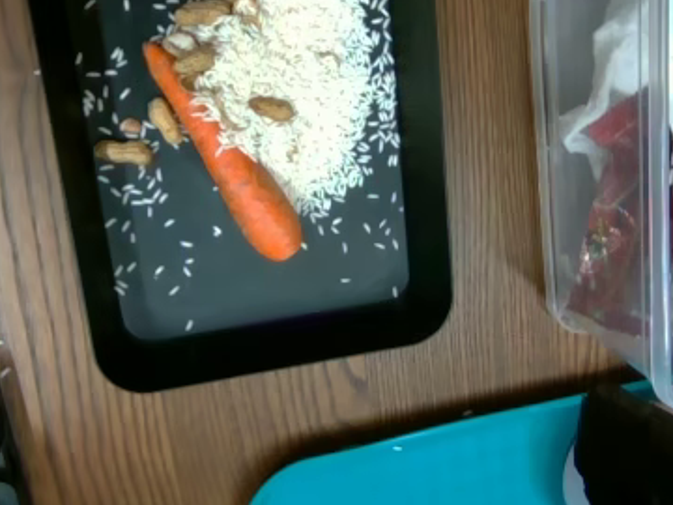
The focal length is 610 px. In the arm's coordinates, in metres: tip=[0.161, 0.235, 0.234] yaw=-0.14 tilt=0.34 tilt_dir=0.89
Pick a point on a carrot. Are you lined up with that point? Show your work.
Carrot: at (262, 212)
Where the gripper would land: (209, 183)
Offset right in the picture ~ 0.026 m
Offset up in the picture ~ -0.012 m
Picture right, in the arm's axes = (cos(yaw), sin(yaw)) = (cos(-0.14), sin(-0.14)) = (0.990, -0.140)
Picture up, in the arm's axes = (-sin(yaw), cos(yaw)) = (0.140, 0.990)
Move = offset right * picture right + offset up * picture up = 0.026 * (0.990, -0.140) + (-0.012) * (0.140, 0.990) = (0.024, -0.016) m
New position = tip + move = (0.161, 0.235) + (0.024, -0.016) = (0.185, 0.219) m
Length of the move = sqrt(0.024**2 + (-0.016)**2) = 0.029 m
Lined up (within 0.02 m)? 0.029 >= 0.02, so no
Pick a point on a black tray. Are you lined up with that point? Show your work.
Black tray: at (258, 315)
Where the gripper would land: (209, 183)
Offset right in the picture ~ 0.028 m
Offset up in the picture ~ -0.076 m
Picture right, in the arm's axes = (cos(yaw), sin(yaw)) = (cos(-0.14), sin(-0.14)) = (0.990, -0.140)
Picture up, in the arm's axes = (-sin(yaw), cos(yaw)) = (0.140, 0.990)
Move = offset right * picture right + offset up * picture up = 0.028 * (0.990, -0.140) + (-0.076) * (0.140, 0.990) = (0.017, -0.079) m
New position = tip + move = (0.161, 0.235) + (0.017, -0.079) = (0.178, 0.156) m
Length of the move = sqrt(0.017**2 + (-0.079)**2) = 0.081 m
Lined up (within 0.02 m)? 0.081 >= 0.02, so no
